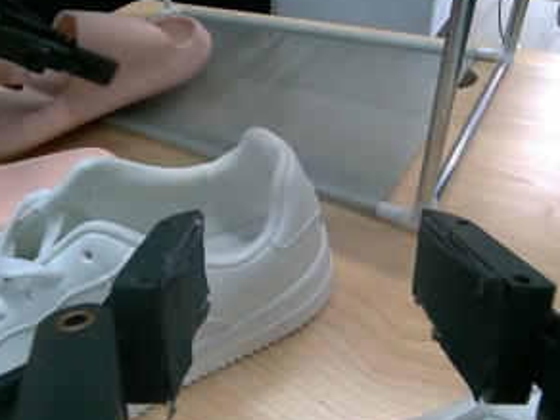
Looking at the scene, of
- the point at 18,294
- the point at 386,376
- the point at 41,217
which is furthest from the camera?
the point at 386,376

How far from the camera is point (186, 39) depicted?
1.398 feet

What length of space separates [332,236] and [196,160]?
14.8 cm

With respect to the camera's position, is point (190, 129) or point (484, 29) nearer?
point (190, 129)

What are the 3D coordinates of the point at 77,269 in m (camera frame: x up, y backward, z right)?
(-0.024, -0.166, -0.081)

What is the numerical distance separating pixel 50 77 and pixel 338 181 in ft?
0.939

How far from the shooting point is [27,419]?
0.049 m

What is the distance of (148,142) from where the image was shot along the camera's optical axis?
0.393 meters

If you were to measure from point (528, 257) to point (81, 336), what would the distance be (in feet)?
0.880

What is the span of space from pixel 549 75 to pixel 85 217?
42.4 cm

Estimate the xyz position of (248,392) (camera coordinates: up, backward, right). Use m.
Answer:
(-0.096, -0.217, -0.017)

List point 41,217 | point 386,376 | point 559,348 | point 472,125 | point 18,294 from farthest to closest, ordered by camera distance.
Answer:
point 472,125
point 386,376
point 41,217
point 18,294
point 559,348

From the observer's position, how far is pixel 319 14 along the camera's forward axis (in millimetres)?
1840

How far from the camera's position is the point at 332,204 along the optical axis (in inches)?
12.12

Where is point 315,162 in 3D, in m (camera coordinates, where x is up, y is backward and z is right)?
(0.039, -0.341, 0.029)

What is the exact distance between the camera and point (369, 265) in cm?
26.6

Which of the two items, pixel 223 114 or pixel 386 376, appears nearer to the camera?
pixel 386 376

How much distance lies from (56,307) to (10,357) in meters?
0.031

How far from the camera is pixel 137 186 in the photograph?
0.213 meters

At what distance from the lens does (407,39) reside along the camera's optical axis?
473 mm

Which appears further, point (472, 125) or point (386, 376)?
point (472, 125)

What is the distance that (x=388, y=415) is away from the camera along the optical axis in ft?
0.662

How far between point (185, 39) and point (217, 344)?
1.099 ft
